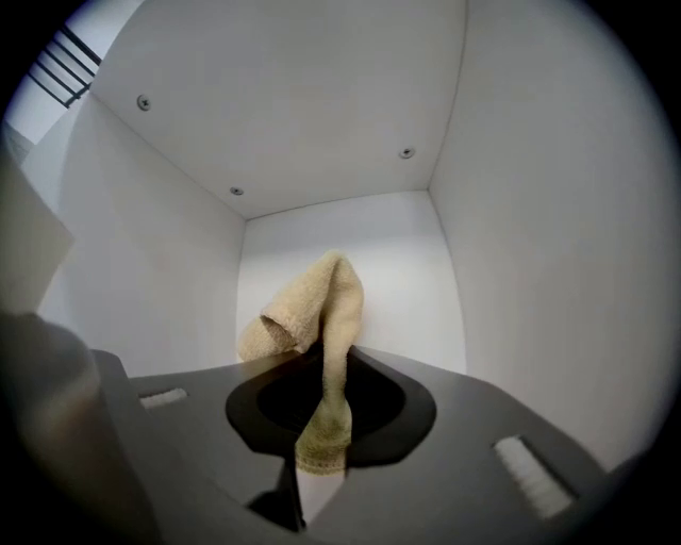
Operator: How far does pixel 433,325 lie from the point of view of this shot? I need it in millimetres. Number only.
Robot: 133
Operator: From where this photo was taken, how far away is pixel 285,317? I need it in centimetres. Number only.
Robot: 8.3
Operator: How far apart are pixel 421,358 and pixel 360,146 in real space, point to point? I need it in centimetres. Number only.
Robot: 19.8
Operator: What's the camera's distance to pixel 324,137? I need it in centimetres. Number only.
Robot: 11.0
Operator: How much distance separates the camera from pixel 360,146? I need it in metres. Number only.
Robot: 0.119
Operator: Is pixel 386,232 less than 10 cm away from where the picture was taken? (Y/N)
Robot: N.
